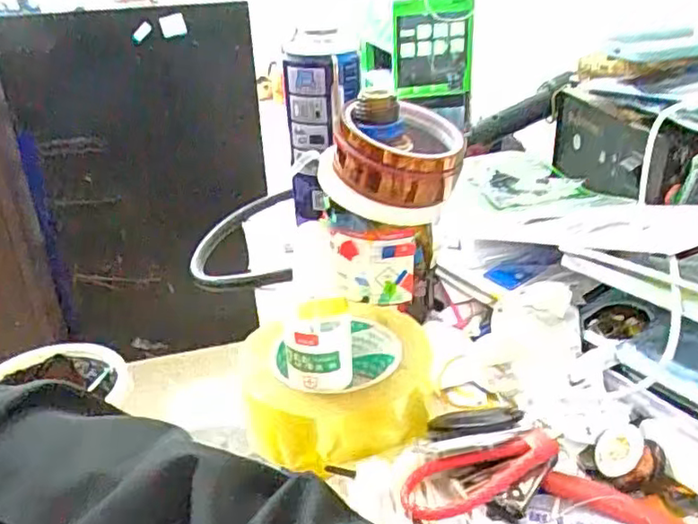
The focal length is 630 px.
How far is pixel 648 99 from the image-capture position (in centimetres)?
52.3

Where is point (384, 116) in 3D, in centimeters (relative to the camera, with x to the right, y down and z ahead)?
(2.6, -10.5, 45.6)

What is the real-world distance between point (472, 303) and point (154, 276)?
0.969 feet

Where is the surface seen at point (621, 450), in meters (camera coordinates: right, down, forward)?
(0.148, 0.103, 0.345)

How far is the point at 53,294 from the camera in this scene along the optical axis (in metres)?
0.605

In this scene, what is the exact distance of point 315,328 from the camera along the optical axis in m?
0.354

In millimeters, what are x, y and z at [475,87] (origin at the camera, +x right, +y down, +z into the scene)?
(439, -604, 2192)

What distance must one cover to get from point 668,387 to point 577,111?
372 mm

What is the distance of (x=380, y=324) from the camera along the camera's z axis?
1.406 ft

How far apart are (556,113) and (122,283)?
500mm

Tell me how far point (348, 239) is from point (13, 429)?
254 mm

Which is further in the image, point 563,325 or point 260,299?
point 260,299

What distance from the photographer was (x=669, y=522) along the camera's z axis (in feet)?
1.028

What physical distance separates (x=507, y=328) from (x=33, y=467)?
0.312 metres

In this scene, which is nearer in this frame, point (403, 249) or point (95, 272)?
point (403, 249)

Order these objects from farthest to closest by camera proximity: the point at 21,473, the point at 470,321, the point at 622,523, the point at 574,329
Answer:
1. the point at 470,321
2. the point at 574,329
3. the point at 622,523
4. the point at 21,473

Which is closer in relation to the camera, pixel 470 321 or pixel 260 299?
pixel 470 321

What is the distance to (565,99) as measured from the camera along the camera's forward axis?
26.69 inches

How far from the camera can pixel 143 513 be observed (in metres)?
0.221

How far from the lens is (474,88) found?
7.161 ft

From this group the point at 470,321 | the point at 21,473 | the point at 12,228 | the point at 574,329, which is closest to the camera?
the point at 21,473

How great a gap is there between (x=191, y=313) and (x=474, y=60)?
181.3cm

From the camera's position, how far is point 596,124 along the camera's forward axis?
618 millimetres
